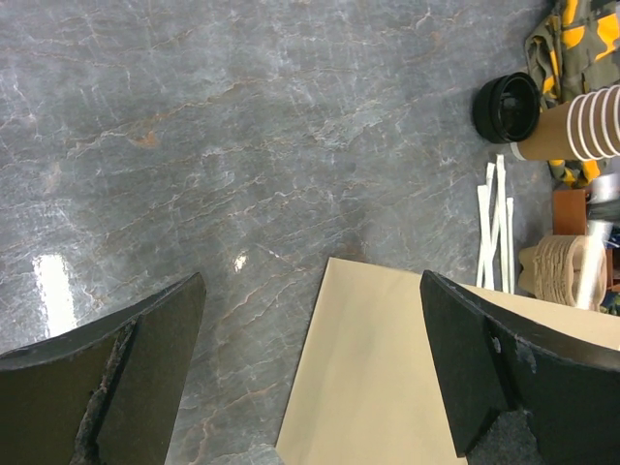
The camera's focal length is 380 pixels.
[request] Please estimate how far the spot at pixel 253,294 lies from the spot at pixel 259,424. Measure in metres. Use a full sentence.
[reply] The Euclidean distance from the spot at pixel 253,294 to the spot at pixel 259,424 measures 0.136 metres.
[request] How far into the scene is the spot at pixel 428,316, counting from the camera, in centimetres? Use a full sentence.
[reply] The z-distance from the camera to the spot at pixel 428,316 is 13.9 centimetres.
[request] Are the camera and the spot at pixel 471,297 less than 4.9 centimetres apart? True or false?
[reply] false
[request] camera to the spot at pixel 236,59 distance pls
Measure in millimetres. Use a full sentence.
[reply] The range from the camera to the spot at pixel 236,59 is 364 millimetres.
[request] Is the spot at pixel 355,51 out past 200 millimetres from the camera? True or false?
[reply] true
